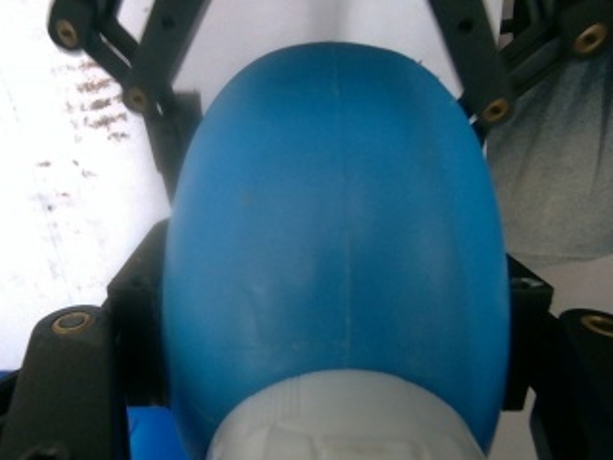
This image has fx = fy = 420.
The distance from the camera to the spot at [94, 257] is 11.6 inches.
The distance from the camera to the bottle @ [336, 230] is 2.6 inches.
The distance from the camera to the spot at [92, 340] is 2.6 inches.
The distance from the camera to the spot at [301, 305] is 2.6 inches.
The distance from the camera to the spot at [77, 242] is 11.5 inches.
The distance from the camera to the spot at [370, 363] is 2.5 inches.
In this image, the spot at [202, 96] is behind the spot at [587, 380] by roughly 7.4 inches.
